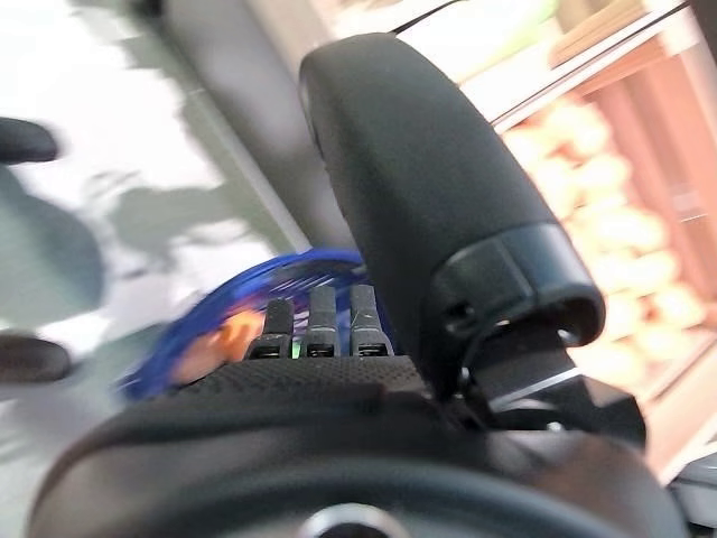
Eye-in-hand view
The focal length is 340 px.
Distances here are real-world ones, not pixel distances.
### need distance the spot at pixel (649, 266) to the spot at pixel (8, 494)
The distance is about 0.877 meters.

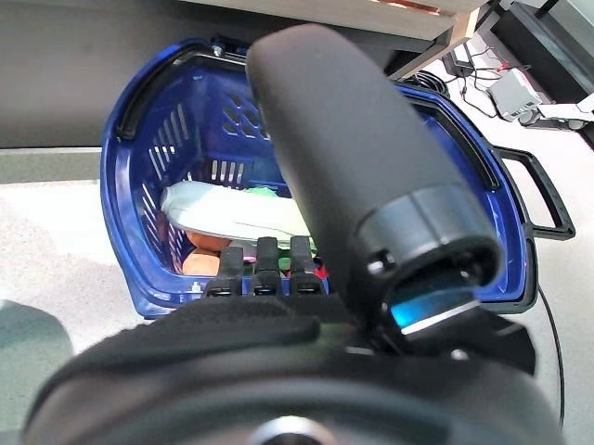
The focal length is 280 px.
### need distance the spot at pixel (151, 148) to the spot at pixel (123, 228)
The distance is about 0.118 meters.

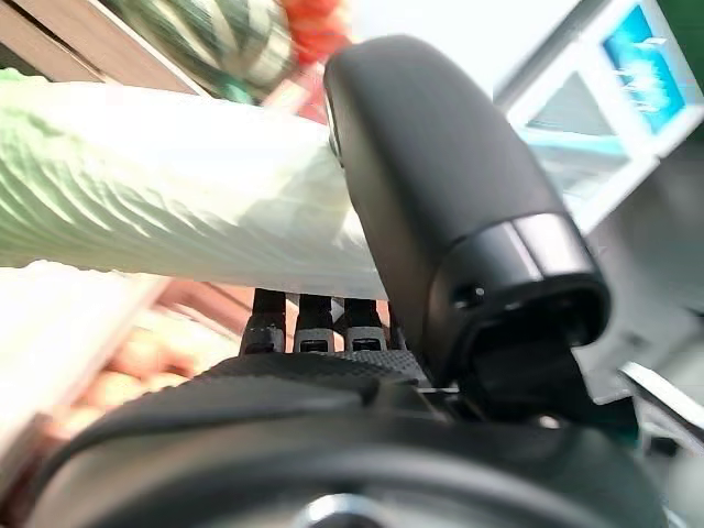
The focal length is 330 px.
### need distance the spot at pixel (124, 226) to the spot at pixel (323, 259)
The distance is about 0.072 meters.

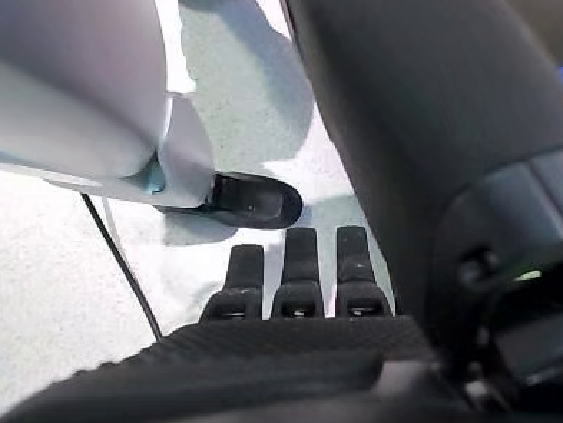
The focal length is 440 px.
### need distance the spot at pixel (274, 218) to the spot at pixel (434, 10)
The distance is about 0.466 meters.

